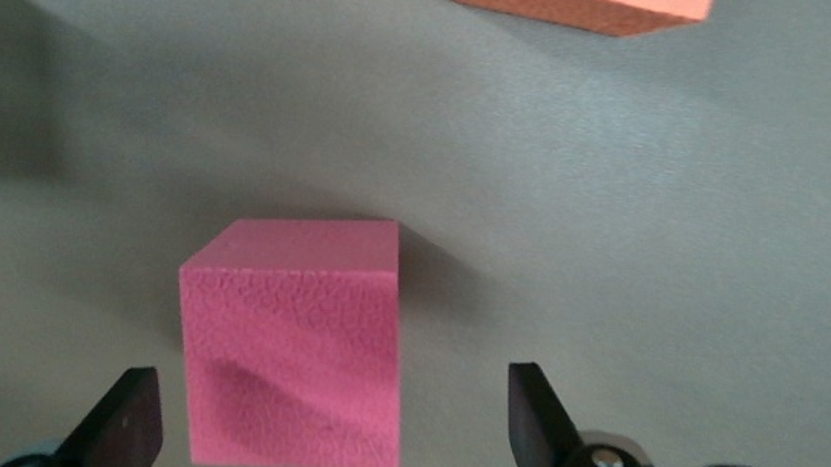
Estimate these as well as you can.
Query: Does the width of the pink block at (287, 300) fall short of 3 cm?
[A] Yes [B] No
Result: B
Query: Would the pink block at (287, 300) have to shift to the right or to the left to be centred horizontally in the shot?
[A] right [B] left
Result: A
